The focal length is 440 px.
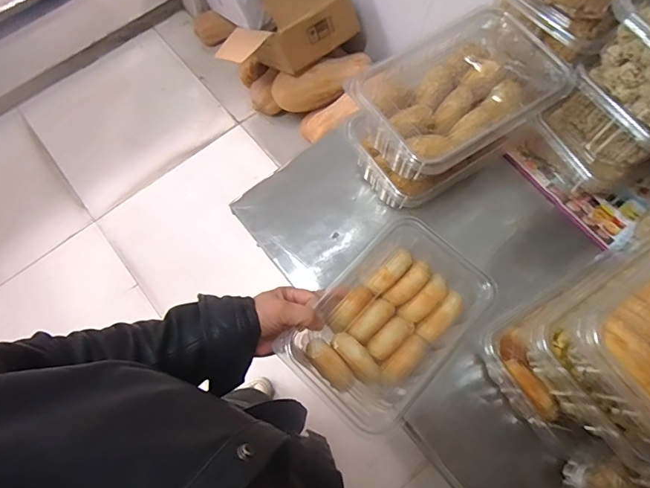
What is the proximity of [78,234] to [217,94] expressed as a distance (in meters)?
0.70

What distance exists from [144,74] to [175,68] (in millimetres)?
127

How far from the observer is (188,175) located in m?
1.53

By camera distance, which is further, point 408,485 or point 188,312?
point 408,485

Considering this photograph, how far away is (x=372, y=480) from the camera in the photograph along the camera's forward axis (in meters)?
1.15

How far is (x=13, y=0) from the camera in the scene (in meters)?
1.64

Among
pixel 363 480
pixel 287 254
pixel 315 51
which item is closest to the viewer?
pixel 287 254

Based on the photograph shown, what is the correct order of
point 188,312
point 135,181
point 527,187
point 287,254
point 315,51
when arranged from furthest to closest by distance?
point 135,181
point 315,51
point 527,187
point 287,254
point 188,312

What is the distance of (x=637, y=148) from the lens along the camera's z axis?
50.3 centimetres

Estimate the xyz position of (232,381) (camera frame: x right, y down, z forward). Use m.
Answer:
(-0.099, 0.146, 0.462)

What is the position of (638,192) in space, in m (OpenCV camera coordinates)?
(0.413, -0.069, 0.616)

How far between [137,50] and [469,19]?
159.5cm

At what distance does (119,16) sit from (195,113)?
1.804ft

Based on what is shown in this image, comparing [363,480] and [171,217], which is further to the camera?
[171,217]

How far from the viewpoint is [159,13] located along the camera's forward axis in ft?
5.55

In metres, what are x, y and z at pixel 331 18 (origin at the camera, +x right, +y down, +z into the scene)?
(0.017, -0.657, 1.276)

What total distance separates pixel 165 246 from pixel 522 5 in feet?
4.27

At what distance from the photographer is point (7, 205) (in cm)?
145.5

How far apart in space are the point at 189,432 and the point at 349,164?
1.560 feet

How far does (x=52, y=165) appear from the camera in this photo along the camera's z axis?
1475 millimetres

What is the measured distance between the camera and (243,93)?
1.56 meters

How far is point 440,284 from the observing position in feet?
1.66
